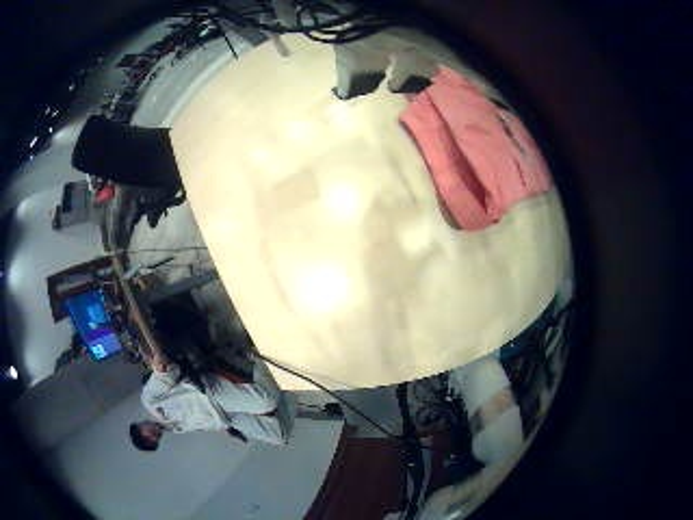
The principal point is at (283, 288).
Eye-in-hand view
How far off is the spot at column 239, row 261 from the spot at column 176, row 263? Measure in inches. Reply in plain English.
The segment joining the spot at column 176, row 263 and the spot at column 239, row 261 has a length of 70.3 inches.
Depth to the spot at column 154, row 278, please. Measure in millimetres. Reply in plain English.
The z-distance from the camera to the spot at column 154, row 278 is 2027 millimetres.
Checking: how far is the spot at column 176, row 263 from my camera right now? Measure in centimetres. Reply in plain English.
Seen from the camera, the spot at column 176, row 263 lies at a depth of 163.8 centimetres.
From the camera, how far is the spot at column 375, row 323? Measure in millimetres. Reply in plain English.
The depth of the spot at column 375, row 323 is 211 millimetres.
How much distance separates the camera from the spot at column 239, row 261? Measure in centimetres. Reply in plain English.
The depth of the spot at column 239, row 261 is 28.8 centimetres.
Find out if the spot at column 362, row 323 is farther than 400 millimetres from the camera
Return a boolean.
false
